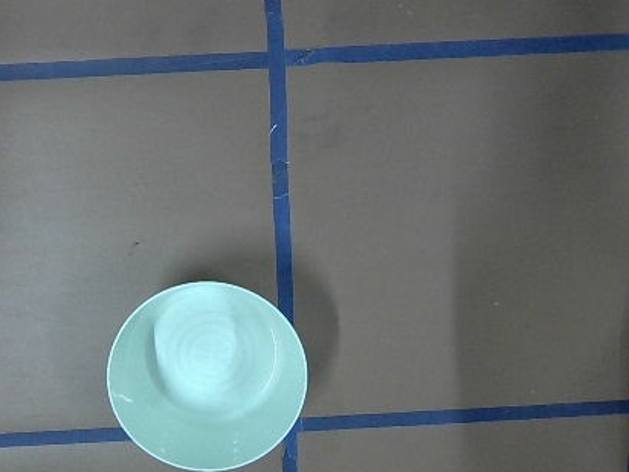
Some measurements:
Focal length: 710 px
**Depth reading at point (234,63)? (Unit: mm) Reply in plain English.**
Somewhere near 428 millimeters.

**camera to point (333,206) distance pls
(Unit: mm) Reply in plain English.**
Approximately 450 millimeters.

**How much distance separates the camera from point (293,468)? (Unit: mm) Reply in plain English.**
Maybe 479 millimeters.

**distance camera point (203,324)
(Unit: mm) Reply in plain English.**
That's 453 millimeters.

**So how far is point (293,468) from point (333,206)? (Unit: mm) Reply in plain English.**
Estimated: 180 millimeters.

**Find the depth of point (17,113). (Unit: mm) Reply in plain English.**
Approximately 421 millimeters.

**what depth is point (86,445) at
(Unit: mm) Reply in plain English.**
463 millimeters from the camera.

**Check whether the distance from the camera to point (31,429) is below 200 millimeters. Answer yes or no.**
no

